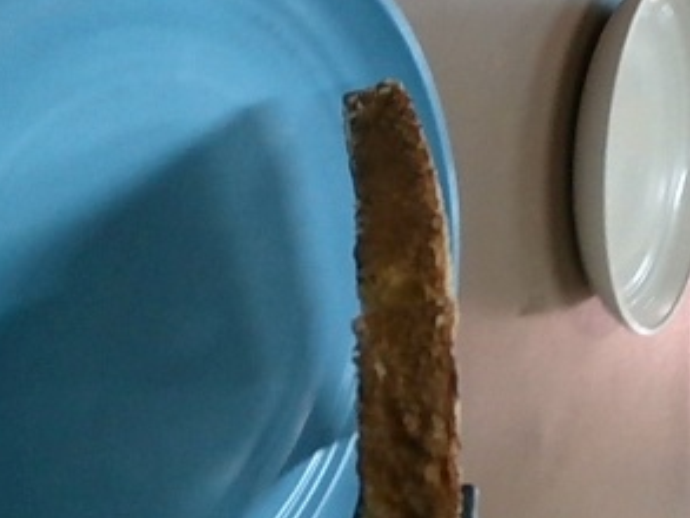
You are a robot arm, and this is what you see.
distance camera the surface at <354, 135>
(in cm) 14.6
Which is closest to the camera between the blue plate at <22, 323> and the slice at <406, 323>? slice
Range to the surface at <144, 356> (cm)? 22.7
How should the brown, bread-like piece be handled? Hold it with a light grip so it doesn't get crushed or crumble.
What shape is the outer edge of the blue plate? The blue plate has a curved, rounded edge.
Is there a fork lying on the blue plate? No, there isn't.
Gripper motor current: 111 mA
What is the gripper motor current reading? 111 mA
